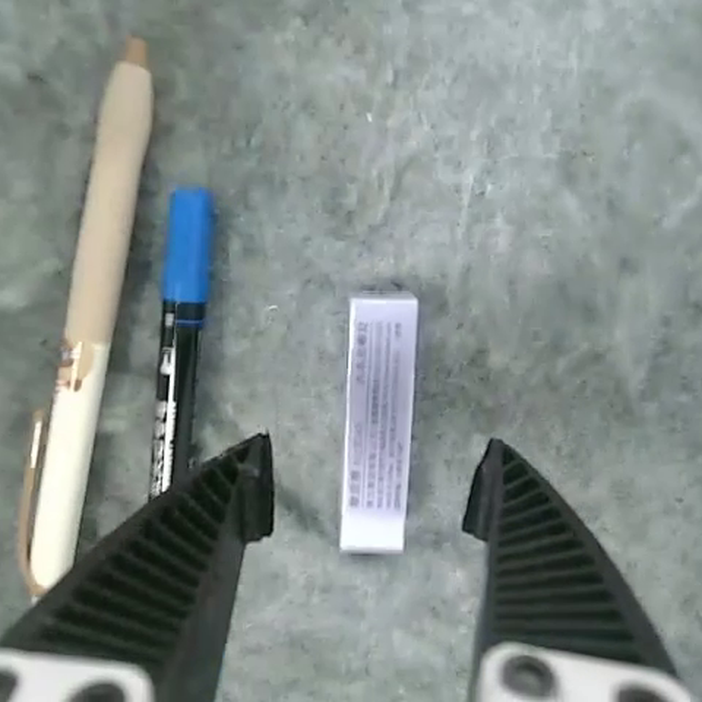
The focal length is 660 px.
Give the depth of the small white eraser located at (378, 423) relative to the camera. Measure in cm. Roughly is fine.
15 centimetres
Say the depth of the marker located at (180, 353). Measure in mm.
155 millimetres
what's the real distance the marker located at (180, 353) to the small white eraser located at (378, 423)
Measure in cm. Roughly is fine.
5 centimetres
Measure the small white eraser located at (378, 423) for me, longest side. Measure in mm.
62 millimetres
